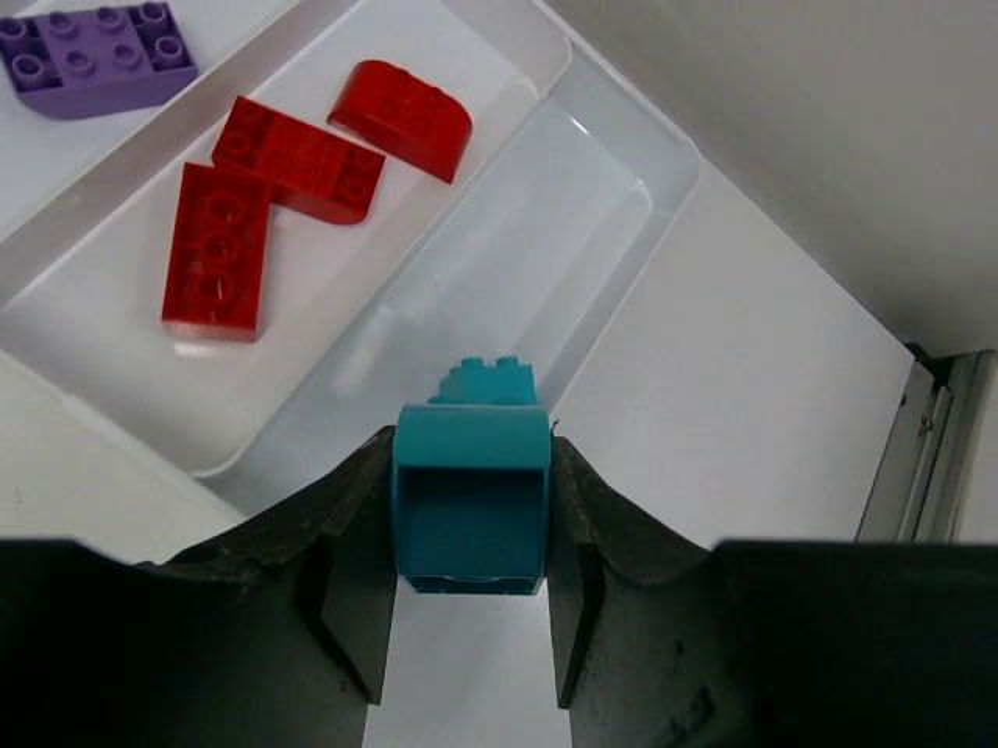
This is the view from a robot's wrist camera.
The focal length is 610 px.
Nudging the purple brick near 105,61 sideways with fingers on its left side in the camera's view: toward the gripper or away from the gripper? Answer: toward the gripper
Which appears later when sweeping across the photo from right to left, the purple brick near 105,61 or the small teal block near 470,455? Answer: the purple brick
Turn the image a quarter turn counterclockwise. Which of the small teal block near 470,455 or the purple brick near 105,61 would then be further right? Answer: the small teal block
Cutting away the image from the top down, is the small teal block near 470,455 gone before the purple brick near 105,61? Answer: no
